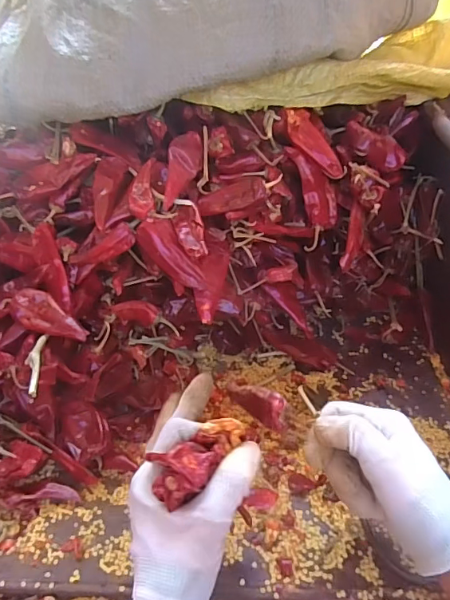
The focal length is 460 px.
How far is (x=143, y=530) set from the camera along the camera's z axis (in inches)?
11.33

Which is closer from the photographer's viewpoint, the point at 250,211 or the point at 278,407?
the point at 278,407

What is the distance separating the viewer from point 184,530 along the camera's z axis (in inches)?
10.77

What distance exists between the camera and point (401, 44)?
52.9cm

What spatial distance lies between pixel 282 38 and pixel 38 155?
0.280 metres

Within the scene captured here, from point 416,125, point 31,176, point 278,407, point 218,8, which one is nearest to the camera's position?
point 278,407

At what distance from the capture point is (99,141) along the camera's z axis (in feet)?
1.584

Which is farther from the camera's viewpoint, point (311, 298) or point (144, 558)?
point (311, 298)

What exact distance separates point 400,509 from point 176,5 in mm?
462

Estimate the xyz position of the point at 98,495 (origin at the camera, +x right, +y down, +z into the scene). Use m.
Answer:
(-0.112, 0.174, 0.408)

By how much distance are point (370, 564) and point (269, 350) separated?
0.239 metres

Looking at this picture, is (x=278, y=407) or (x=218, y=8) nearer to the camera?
(x=278, y=407)

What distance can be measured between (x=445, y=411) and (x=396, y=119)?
33.4 centimetres

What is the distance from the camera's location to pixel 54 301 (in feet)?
1.455

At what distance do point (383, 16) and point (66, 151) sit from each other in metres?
0.360

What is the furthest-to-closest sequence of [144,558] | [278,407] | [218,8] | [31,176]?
1. [31,176]
2. [218,8]
3. [278,407]
4. [144,558]

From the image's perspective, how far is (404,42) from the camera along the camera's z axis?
528 mm

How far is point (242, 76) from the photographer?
0.443 meters

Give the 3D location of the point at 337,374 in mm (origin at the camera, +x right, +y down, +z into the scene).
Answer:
(124, 82, 505)

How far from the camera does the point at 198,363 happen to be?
52.4 cm

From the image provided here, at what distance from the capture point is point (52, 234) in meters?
0.461

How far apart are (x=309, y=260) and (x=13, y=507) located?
1.242ft

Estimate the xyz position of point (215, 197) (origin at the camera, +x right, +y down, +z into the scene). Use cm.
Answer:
(-0.9, -10.1, 45.1)
